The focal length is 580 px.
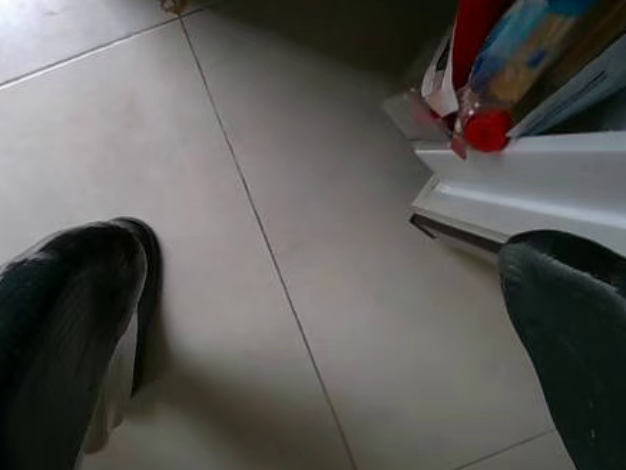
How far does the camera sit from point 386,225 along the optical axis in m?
0.644

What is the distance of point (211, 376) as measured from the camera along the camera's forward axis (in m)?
0.649

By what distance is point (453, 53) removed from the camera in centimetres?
33.7

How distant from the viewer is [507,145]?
342mm

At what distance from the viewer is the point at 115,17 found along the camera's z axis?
57.5cm

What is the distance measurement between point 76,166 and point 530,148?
0.459 meters

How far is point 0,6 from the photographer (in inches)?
21.98

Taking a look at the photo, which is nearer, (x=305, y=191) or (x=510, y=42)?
(x=510, y=42)

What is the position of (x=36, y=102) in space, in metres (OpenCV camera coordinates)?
(-0.289, -0.138, 0.578)

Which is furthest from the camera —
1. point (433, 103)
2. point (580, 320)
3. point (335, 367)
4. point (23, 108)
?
point (335, 367)

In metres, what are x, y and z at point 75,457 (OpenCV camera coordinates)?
(-0.031, 0.029, 0.076)

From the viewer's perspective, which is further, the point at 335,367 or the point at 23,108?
the point at 335,367

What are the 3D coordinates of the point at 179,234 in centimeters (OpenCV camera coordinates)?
(-14.3, -0.1, 61.7)

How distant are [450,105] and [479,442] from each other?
19.02 inches

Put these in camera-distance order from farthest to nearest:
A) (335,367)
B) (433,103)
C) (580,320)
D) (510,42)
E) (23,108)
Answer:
(335,367), (23,108), (433,103), (510,42), (580,320)

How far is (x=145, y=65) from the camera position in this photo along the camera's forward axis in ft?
1.923

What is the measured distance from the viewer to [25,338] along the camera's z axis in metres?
0.062

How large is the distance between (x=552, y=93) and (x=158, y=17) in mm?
419

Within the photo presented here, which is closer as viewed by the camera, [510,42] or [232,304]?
[510,42]

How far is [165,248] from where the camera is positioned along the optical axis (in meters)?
0.617

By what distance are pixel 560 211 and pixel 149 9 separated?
45.6 centimetres

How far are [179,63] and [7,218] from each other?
246 mm

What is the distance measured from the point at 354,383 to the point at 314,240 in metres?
0.170
